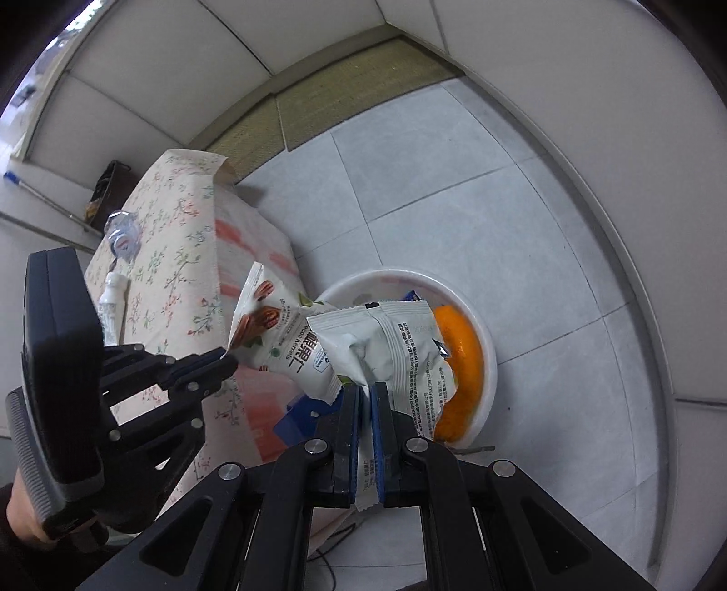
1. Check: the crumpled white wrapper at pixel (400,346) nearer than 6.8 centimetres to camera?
Nope.
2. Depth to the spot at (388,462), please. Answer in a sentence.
The spot at (388,462) lies at roughly 7.1 centimetres from the camera.
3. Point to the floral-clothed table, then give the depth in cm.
(182,255), 24.1 centimetres
